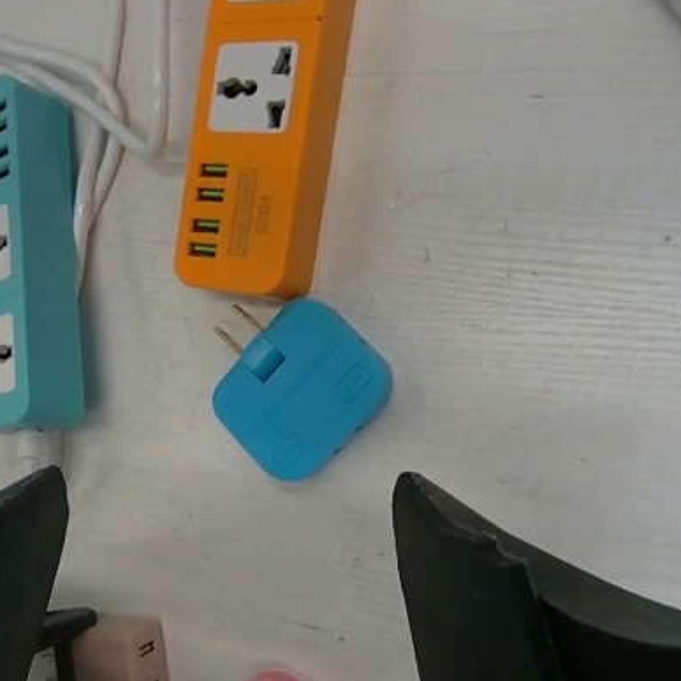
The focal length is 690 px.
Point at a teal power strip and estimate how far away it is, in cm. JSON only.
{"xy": [20, 379], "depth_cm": 28.9}
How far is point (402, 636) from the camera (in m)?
0.277
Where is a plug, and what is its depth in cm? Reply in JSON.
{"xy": [310, 382], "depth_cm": 27.3}
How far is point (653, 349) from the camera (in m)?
0.237
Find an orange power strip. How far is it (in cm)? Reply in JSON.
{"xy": [278, 32], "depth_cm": 25.8}
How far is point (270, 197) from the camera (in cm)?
26.1
